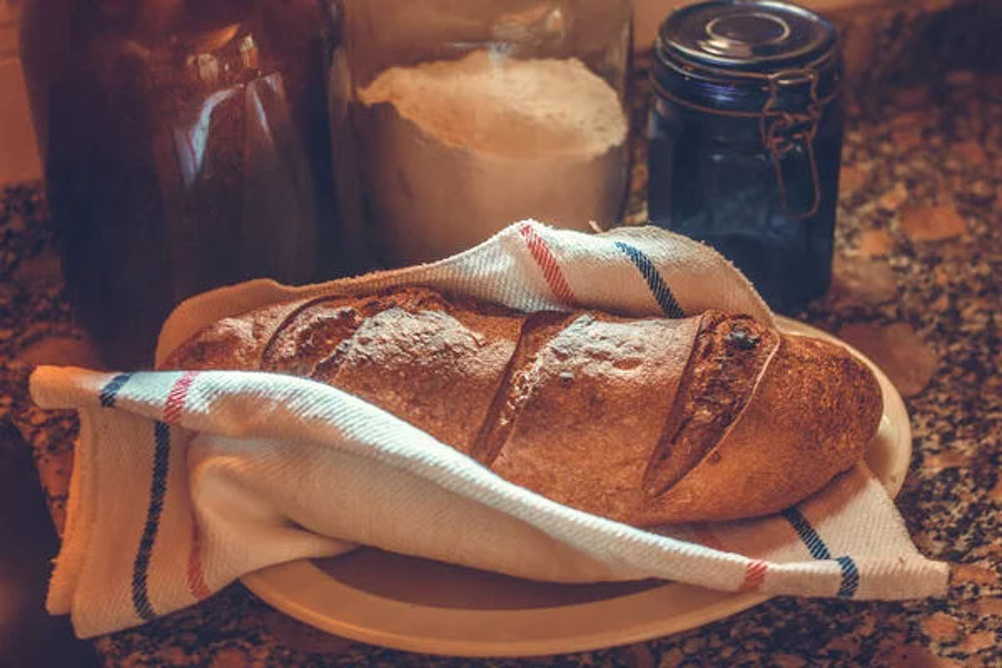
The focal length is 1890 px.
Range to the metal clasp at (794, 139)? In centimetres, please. approximately 91 centimetres
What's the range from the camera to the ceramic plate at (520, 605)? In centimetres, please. approximately 76 centimetres
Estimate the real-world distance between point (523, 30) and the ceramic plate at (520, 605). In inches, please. approximately 13 inches
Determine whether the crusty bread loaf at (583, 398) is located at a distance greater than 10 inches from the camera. yes
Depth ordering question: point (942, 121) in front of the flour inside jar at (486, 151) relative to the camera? no
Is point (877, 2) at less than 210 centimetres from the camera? yes
